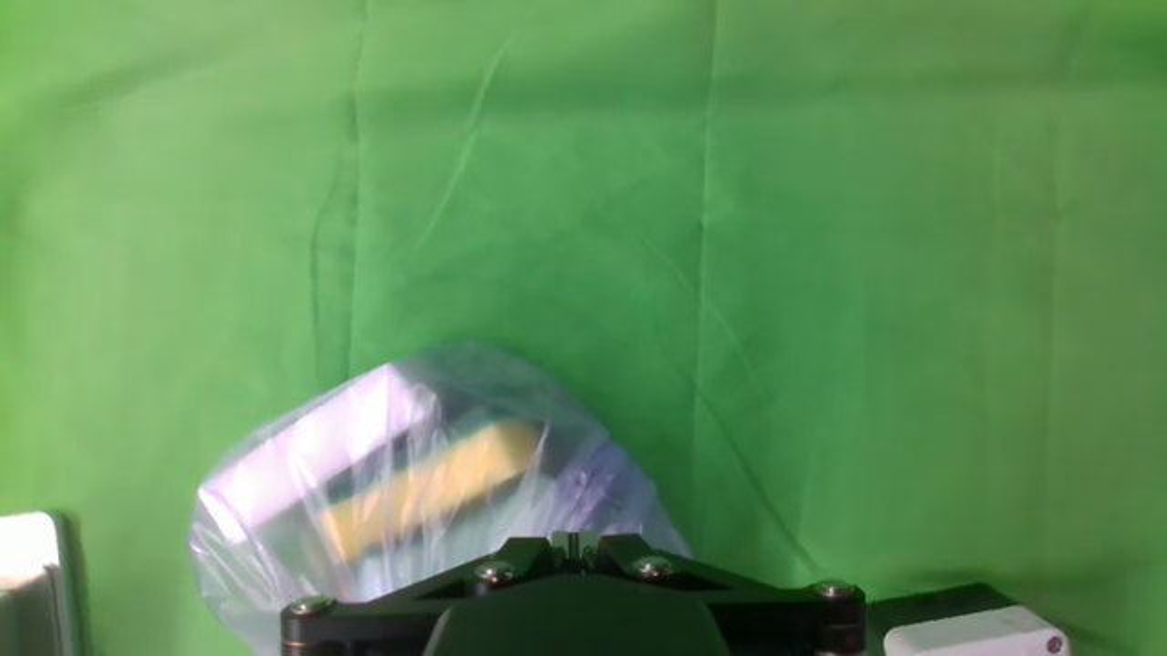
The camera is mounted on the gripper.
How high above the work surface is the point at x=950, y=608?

Its height is 2.1 cm.

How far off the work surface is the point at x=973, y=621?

Its height is 4.1 cm.

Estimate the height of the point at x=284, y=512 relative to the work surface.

Its height is 7.7 cm.

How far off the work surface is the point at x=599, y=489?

Its height is 7.9 cm.

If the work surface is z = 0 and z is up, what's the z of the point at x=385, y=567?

Its height is 9.2 cm.

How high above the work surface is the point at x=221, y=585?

Its height is 6.7 cm.

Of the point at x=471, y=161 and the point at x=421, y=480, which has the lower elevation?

It's the point at x=471, y=161.

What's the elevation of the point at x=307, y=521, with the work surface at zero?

It's 7.9 cm up.

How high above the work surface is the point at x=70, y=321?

Its height is 0.0 cm.

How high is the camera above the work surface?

The camera is at 42.5 cm.

